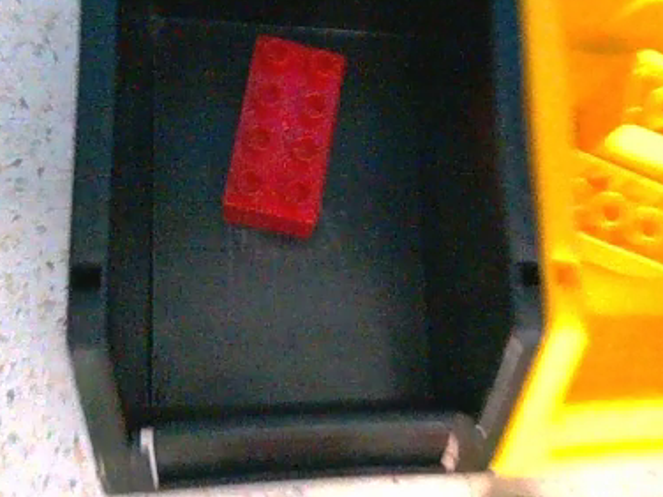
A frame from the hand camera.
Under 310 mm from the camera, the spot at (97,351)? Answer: yes
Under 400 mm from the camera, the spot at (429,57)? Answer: yes
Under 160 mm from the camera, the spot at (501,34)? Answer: no
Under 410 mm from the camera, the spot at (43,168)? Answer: yes
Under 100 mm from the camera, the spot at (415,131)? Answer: no
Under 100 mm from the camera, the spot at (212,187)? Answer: no
